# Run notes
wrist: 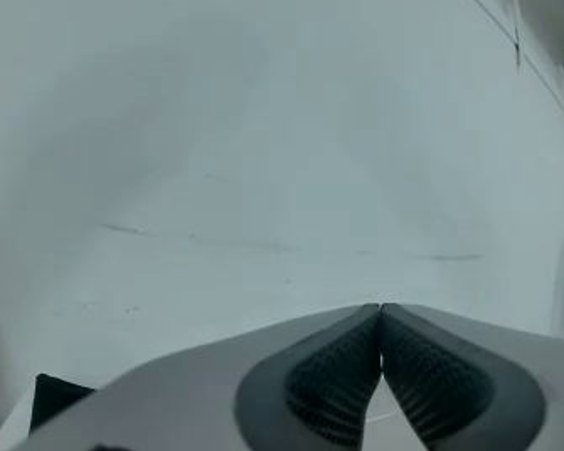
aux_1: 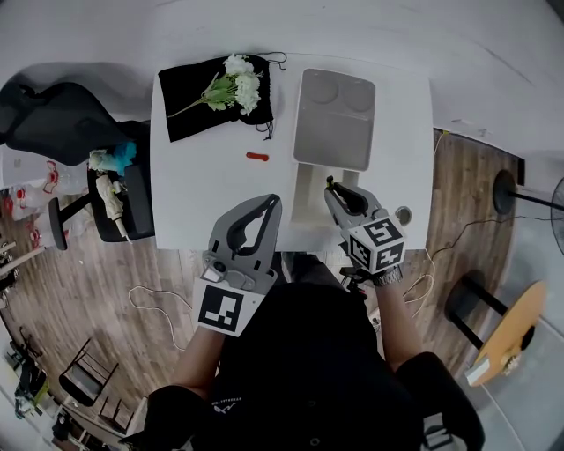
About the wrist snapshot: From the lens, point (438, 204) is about 58.7 centimetres away.
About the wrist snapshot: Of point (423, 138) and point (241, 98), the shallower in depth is point (241, 98).
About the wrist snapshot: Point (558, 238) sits 91.0 centimetres from the camera.
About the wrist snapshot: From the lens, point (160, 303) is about 43.8 centimetres away.
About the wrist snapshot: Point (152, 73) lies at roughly 39.1 centimetres from the camera.
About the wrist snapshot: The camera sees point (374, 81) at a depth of 50.1 centimetres.
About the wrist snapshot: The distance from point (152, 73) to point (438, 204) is 69.9 centimetres.
